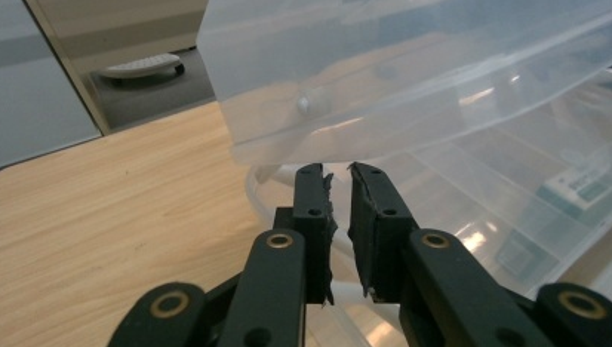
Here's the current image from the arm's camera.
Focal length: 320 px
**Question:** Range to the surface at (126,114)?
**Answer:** Around 1.543 m.

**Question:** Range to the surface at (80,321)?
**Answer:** Around 0.253 m.

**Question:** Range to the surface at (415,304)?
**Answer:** Around 0.072 m.

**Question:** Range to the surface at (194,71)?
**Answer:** Around 1.849 m.

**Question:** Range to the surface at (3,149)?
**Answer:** Around 1.156 m.

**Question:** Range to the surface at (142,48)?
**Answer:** Around 1.256 m.

